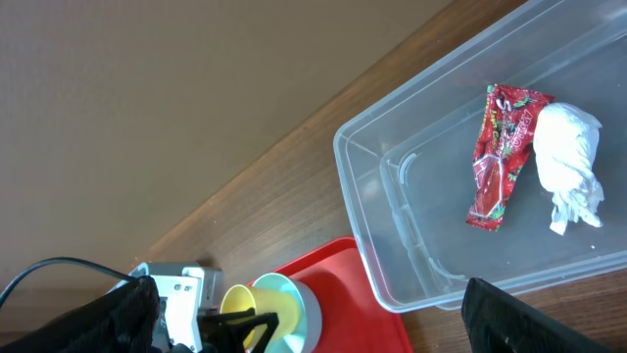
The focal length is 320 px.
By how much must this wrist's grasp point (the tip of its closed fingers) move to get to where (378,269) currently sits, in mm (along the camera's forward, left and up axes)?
(182, -60, -47)

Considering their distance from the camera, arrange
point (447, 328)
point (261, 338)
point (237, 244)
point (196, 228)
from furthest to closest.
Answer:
point (196, 228) > point (237, 244) > point (261, 338) > point (447, 328)

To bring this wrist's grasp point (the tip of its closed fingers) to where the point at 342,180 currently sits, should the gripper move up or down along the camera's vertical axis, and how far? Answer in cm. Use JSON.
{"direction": "up", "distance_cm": 3.0}

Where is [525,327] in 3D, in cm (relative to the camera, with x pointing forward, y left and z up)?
(6.8, -4.7, -3.3)

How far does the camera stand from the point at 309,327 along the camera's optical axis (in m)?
0.38

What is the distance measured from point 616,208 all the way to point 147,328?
1.095ft

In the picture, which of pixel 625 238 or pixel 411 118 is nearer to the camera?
pixel 625 238

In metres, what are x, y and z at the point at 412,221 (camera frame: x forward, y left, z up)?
(0.358, -0.116, -0.051)

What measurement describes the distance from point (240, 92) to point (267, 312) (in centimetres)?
28.3

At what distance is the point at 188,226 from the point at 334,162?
15.56 inches

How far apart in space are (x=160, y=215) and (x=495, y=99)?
63.5 cm

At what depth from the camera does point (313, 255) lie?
42.6cm

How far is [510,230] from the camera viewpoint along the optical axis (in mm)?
295

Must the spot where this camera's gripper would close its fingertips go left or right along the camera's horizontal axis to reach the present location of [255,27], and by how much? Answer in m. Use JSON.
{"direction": "left", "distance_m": 0.062}

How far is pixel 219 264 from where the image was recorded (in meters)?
0.58

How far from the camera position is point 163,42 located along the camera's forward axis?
34.3 cm

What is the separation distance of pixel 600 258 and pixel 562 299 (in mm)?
44

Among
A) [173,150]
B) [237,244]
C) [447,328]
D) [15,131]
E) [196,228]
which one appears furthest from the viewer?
[196,228]

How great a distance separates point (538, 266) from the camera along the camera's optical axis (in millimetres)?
276

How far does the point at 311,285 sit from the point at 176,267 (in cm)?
29.5

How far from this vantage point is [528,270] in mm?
280

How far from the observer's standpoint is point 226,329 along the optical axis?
0.31 meters

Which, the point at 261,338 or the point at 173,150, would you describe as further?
the point at 173,150

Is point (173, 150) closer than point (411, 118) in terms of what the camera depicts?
No

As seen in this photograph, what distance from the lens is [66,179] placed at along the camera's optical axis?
0.50 metres

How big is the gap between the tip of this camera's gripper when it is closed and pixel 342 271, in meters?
0.32

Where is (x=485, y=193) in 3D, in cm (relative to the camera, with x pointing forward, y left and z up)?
(29.8, -16.5, -1.7)
